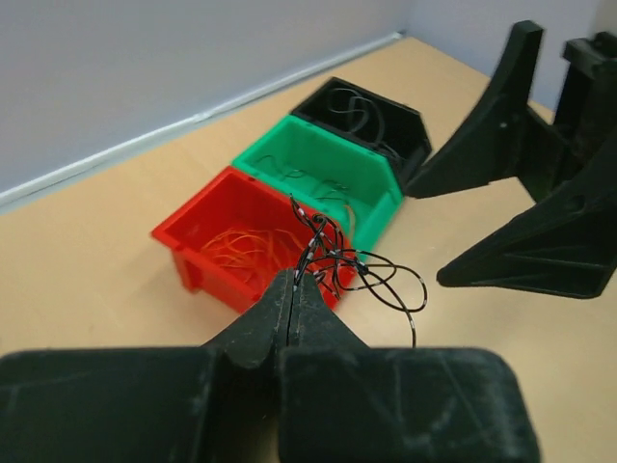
Prompt: From the camera, how far is point column 564, row 350? (in centimeters)
Response: 41.0 centimetres

Prompt: What is the true 3D distance from point column 564, row 350 to point column 446, row 51? (in centimeters)
Response: 67.1 centimetres

Prompt: depth from camera for point column 435, row 128
(in centimeters)
Response: 63.4 centimetres

Prompt: Point column 444, row 159 and point column 380, row 291: distance? (in centimeters)
Response: 21.4 centimetres

